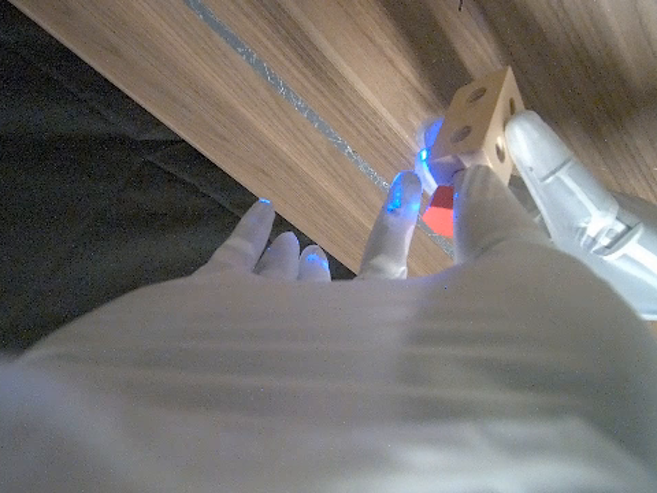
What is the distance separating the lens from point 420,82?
28.5cm

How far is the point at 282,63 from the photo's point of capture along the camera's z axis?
0.33 m

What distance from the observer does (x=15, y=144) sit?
0.43m

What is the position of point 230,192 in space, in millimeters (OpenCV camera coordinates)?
(-181, -92, 570)

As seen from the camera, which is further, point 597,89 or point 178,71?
point 178,71

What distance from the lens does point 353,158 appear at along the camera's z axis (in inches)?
15.77

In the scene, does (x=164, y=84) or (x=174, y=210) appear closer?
(x=164, y=84)

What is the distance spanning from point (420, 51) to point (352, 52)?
2.51 inches

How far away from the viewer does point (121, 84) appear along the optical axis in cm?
48.0

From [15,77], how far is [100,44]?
12.7cm

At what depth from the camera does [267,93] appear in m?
0.37

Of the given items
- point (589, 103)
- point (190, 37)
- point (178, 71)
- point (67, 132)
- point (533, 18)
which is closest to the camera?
point (533, 18)

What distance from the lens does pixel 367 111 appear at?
335 millimetres

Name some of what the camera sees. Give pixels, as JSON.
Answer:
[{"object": "red screw", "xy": [440, 210]}]

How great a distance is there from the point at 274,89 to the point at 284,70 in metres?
0.03

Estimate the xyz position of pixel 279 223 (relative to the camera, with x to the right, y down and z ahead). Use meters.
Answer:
(-0.097, -0.041, 0.616)

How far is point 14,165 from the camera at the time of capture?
0.42 m

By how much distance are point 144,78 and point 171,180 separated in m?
0.14
